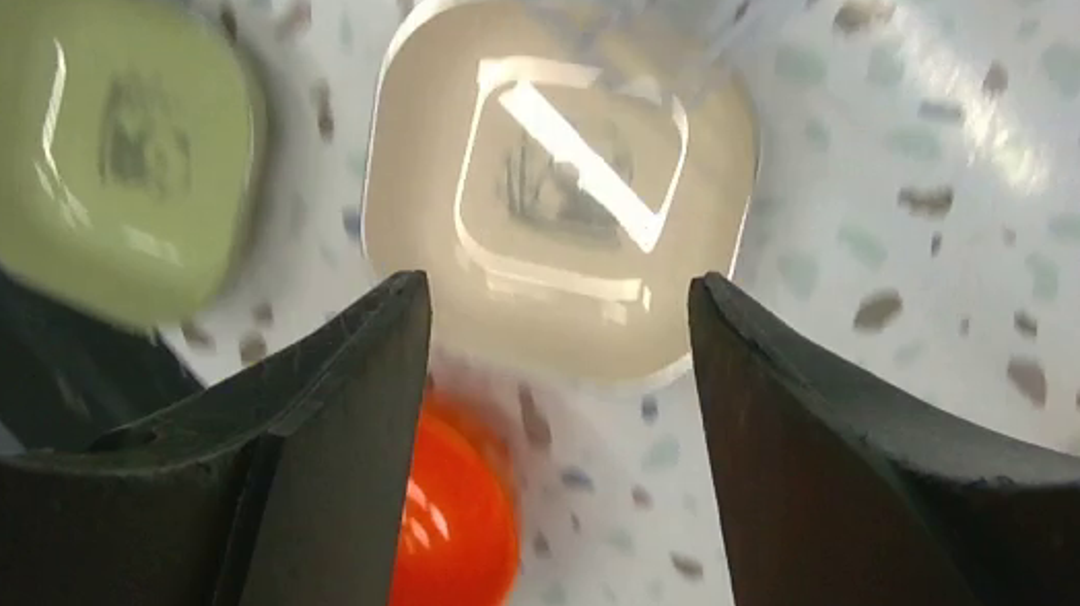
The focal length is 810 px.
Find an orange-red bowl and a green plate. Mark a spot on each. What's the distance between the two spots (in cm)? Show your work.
Orange-red bowl: at (456, 559), depth ≈ 34.5 cm
Green plate: at (108, 116), depth ≈ 37.3 cm
Gap across the image ≈ 25.3 cm
Depth gap = 37.3 - 34.5 = 2.8 cm
Straight-line distance = sqrt(gap across the image^2 + depth gap^2) = sqrt(25.3^2 + 2.8^2) = 25.5 cm
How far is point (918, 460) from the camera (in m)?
0.065
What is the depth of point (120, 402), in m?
0.401
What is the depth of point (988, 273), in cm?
30.5
